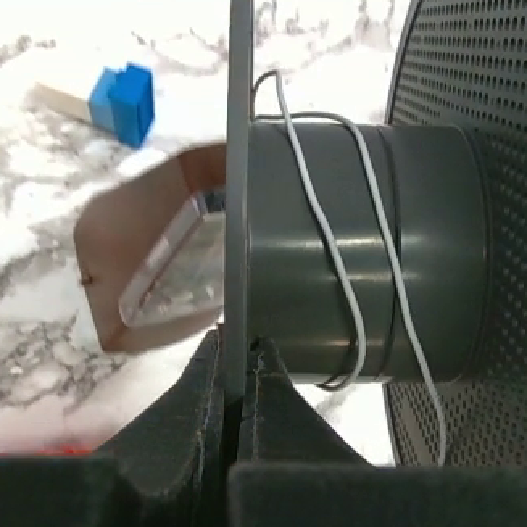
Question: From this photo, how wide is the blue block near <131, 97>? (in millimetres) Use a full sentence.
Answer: A grasp on the blue block near <131, 97> requires a jaw opening of about 30 mm.

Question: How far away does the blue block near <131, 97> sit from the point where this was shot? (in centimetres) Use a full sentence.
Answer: The blue block near <131, 97> appears at a camera distance of 44.7 cm.

